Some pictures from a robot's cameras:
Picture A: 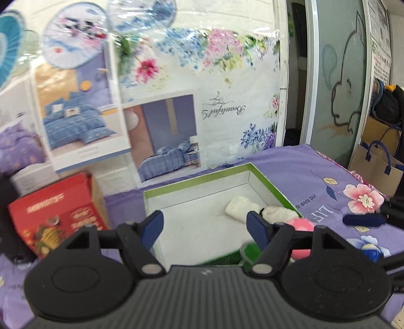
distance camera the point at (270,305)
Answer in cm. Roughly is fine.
~4 cm.
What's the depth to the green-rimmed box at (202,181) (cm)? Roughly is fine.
~46 cm.
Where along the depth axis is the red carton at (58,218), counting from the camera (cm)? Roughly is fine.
~29 cm.
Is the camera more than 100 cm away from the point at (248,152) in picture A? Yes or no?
No.
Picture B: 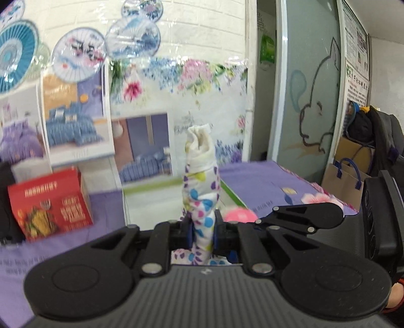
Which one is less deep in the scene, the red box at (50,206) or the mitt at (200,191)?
The mitt.
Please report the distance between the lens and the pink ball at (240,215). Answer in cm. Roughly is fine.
~33 cm.
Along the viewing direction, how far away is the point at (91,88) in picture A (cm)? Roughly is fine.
~32 cm.
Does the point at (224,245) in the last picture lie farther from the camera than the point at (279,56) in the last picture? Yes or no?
No.
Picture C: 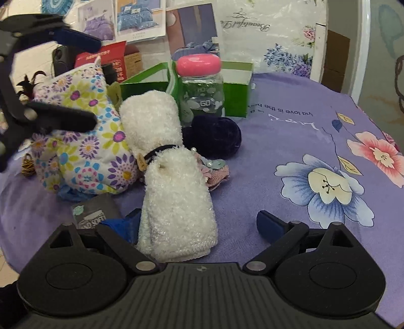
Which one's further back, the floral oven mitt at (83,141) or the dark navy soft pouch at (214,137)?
The dark navy soft pouch.
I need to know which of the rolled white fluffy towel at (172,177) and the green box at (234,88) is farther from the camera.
The green box.
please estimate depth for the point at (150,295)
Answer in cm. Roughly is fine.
~4 cm.
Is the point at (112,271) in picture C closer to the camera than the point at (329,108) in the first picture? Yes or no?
Yes.
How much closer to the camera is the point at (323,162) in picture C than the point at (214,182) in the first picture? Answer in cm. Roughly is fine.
24 cm.
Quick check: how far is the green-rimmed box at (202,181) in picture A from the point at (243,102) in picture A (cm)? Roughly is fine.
~25 cm.
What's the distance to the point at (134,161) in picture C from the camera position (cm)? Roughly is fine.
~18 cm.
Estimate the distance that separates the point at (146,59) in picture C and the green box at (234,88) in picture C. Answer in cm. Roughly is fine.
~47 cm.
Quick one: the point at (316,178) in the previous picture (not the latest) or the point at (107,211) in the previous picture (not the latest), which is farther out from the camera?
The point at (316,178) in the previous picture (not the latest).
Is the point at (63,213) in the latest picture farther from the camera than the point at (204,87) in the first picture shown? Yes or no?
No.
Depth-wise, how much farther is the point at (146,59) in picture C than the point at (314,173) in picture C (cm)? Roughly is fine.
~40 cm.
